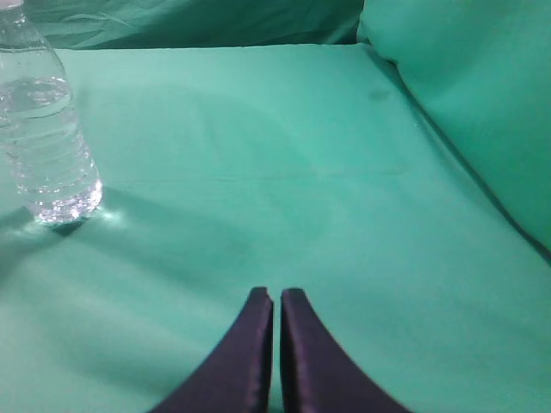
Q1. Find the depth of the spot at pixel (125, 344). (in inches) Digits only.
A1. 10.4

Q2. Find the depth of the spot at pixel (516, 337). (in inches) Digits only.
A2. 10.4

Q3. Find the depth of the spot at pixel (196, 22). (in inches) Digits only.
A3. 25.6

Q4. Find the depth of the spot at pixel (256, 227). (in inches) Digits only.
A4. 13.5

Q5. Find the depth of the spot at pixel (300, 210). (in inches) Digits only.
A5. 14.2

Q6. Find the depth of the spot at pixel (462, 266). (in inches) Digits only.
A6. 12.2

Q7. What's the depth of the spot at pixel (83, 117) in this frame, in inches? Digits only.
A7. 18.6

Q8. What distance is there between the spot at pixel (300, 210) and the spot at pixel (83, 117), in inches? Digits only.
A8. 11.0

